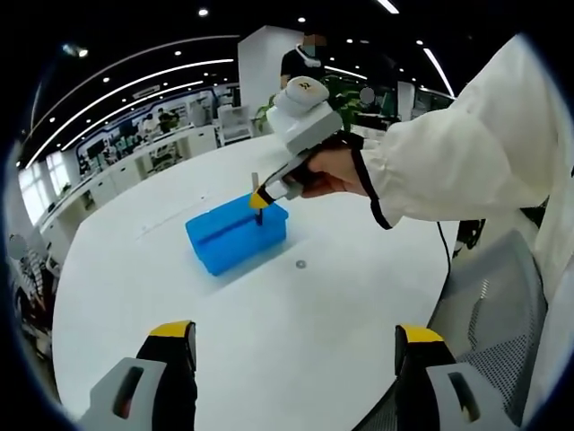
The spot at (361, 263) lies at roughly 30.5 cm from the camera.
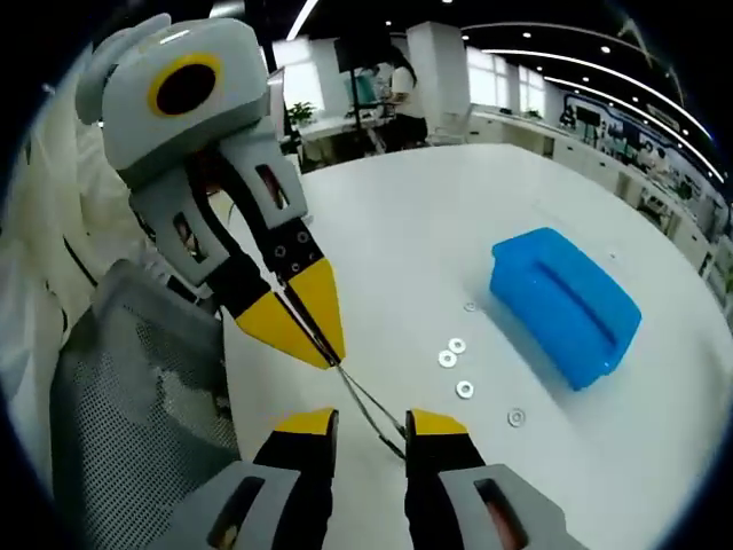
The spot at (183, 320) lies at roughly 21.4 cm from the camera.
